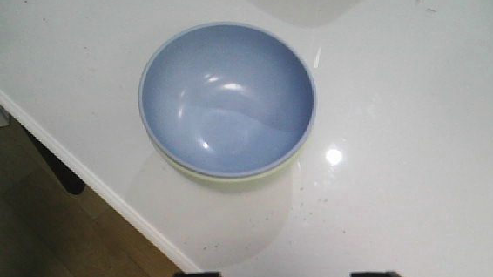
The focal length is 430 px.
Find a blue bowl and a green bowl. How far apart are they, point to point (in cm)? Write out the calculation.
Blue bowl: at (227, 98), depth ≈ 38.5 cm
Green bowl: at (228, 175), depth ≈ 30.7 cm
Difference across the image ≈ 7.2 cm
Depth difference = 38.5 − 30.7 = 7.8 cm
Distance = √(difference across the image² + depth difference²) = √(7.2² + 7.8²) = 10.6 cm
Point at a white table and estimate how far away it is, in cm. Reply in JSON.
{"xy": [418, 147], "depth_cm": 40.0}
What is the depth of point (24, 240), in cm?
121.7
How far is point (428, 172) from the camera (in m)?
0.388
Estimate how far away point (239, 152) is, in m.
0.371
